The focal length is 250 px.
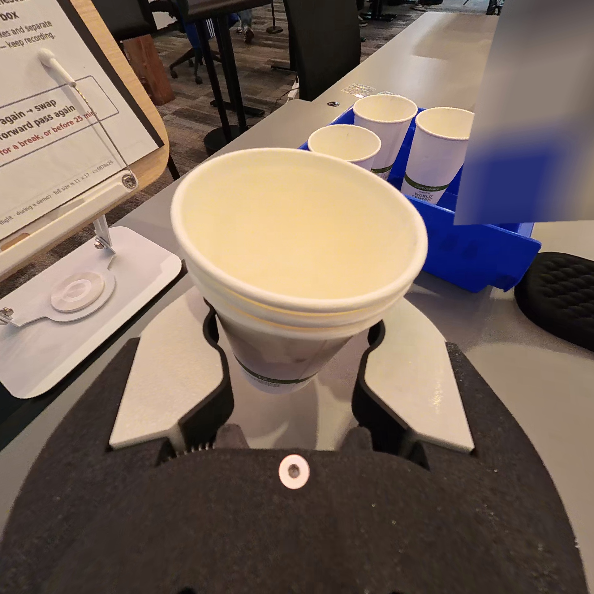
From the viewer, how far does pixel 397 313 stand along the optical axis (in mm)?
102

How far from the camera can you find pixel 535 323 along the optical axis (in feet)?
0.956

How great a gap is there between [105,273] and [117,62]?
23.6cm

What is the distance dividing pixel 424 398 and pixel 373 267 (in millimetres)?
60

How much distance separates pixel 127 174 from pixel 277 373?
9.13 inches

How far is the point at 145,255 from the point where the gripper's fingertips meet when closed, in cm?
31.4

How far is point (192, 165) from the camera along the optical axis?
179.5 centimetres

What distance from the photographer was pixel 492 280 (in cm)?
28.2

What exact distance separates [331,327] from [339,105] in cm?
83.8

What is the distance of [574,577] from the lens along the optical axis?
1.61 inches

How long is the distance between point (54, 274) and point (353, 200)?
1.394ft

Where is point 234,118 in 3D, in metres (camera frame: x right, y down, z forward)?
(-0.545, -1.551, 2.167)

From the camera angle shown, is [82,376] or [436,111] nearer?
[82,376]

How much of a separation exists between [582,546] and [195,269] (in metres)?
0.338

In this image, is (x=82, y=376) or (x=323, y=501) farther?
(x=82, y=376)

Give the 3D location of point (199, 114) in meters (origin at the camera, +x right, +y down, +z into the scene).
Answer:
(-0.871, -1.632, 2.231)

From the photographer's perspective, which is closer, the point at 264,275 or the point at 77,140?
the point at 264,275

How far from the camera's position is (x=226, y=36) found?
648 millimetres

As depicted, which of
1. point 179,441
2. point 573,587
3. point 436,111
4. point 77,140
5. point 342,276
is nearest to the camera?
point 573,587

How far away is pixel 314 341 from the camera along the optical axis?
8.2 cm

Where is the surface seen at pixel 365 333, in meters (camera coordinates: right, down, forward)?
(0.080, 0.043, 0.291)

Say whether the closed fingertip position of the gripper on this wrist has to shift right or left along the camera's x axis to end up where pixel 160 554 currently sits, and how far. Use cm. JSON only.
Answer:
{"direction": "left", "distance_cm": 2.1}

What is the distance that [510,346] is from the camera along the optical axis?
27.8 cm

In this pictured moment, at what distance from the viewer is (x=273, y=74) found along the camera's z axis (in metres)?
2.693

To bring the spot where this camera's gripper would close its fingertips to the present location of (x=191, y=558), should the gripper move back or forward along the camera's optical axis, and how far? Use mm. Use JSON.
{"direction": "back", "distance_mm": 106}

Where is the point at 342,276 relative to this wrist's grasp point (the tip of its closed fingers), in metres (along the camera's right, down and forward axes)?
(0.025, -0.003, -0.014)

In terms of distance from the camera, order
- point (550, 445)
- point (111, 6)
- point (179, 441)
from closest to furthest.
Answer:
point (179, 441), point (550, 445), point (111, 6)
